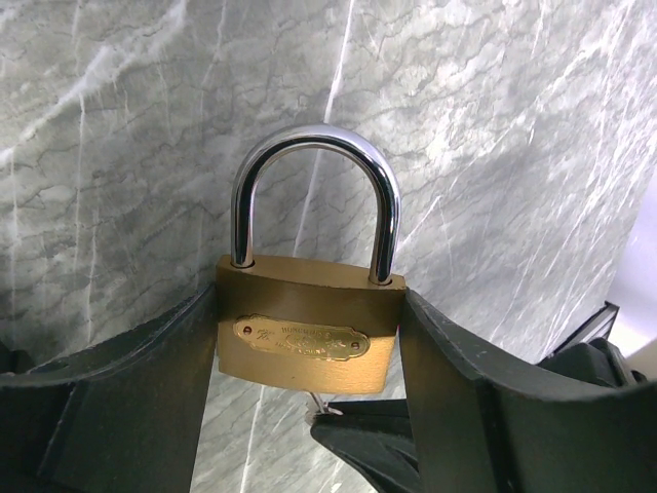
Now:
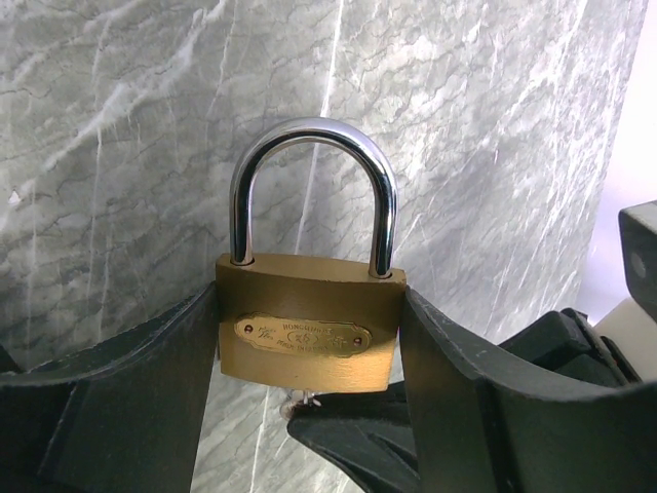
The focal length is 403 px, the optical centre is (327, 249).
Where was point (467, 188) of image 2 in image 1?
[495, 170]
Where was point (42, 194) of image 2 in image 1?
[21, 164]
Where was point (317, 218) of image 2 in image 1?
[324, 197]
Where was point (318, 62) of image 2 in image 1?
[331, 25]
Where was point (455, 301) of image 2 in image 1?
[473, 288]
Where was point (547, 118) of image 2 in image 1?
[596, 94]
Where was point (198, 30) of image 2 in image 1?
out of view
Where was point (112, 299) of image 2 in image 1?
[100, 274]
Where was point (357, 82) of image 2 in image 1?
[376, 50]
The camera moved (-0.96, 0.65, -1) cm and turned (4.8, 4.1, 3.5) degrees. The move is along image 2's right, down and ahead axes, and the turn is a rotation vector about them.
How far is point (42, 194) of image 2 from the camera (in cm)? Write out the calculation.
Same point in image 1: (21, 164)
Lens distortion: small
With the camera's turn undone = (21, 164) rotated by (-4.8, -4.1, -3.5) degrees = (-27, 215)
Shift in x = -27 - 42 = -69 px
Pixels from centre = -27 - 327 = -354 px
Depth = (focal length × move right - pixels from centre × move ahead) / shift = (403 × (-0.96) - (-354) × (-1)) / (-69) = (-386.88 - 354) / (-69) = -740.88 / (-69) = 10.7 cm
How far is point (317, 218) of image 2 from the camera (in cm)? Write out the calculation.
Same point in image 1: (324, 197)
Lens distortion: small
With the camera's turn undone = (324, 197) rotated by (-4.8, -4.1, -3.5) degrees = (293, 232)
Shift in x = 293 - 317 = -24 px
Pixels from centre = 293 - 327 = -34 px
Depth = (focal length × move right - pixels from centre × move ahead) / shift = (403 × (-0.96) - (-34) × (-1)) / (-24) = (-386.88 - 34) / (-24) = -420.88 / (-24) = 17.5 cm
